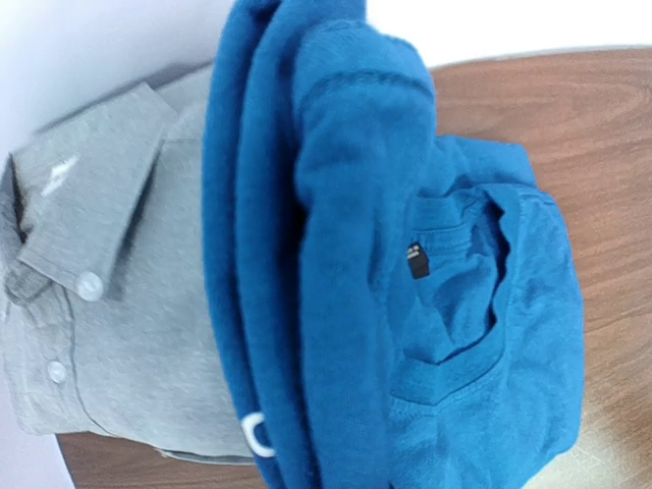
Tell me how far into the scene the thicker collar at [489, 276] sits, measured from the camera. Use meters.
It's 0.161m away.
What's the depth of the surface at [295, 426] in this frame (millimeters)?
It's about 64mm away.
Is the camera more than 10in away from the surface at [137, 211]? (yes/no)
No
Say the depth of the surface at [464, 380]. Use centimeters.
About 15.1cm from the camera.
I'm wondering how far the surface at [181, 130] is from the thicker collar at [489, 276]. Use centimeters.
Somewhere around 17.0cm.
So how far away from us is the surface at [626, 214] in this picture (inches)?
The depth is 7.8in.
